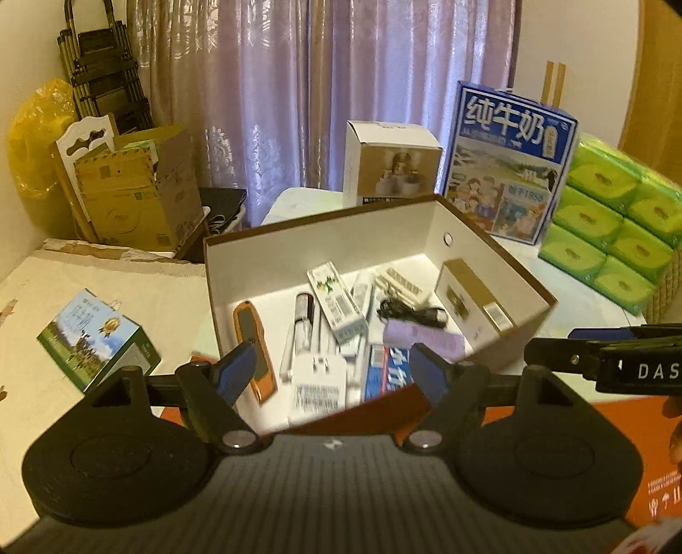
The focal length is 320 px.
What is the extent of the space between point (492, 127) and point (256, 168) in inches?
52.45

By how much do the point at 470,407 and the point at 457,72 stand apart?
1.406 metres

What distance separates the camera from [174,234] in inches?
40.22

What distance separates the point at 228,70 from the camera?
48.79 inches

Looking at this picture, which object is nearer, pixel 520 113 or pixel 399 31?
pixel 520 113

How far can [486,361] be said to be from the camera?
281 mm

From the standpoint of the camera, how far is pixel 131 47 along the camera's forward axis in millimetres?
1161

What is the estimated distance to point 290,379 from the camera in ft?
1.127

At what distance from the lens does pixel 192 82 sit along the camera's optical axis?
4.215 ft

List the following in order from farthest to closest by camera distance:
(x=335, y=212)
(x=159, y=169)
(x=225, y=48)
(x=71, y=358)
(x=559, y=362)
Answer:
(x=225, y=48), (x=159, y=169), (x=71, y=358), (x=335, y=212), (x=559, y=362)

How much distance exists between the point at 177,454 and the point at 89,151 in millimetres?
1394

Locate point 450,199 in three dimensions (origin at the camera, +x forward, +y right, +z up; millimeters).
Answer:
(569, 223, 136)

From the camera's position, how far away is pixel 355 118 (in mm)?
1313

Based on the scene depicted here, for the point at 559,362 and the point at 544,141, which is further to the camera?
the point at 544,141

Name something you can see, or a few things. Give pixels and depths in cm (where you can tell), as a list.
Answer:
- blue milk carton (510, 158): 47.6 cm
- black cable (411, 313)
- tan box (473, 298): 37.0 cm
- white-and-tan box (390, 166): 45.7 cm
- purple tube (422, 339)
- green booklet box (96, 339): 53.4 cm

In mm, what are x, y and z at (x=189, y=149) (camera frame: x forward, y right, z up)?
(1036, -533, 448)

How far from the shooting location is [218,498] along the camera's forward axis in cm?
4.2

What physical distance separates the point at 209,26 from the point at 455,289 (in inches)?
60.59
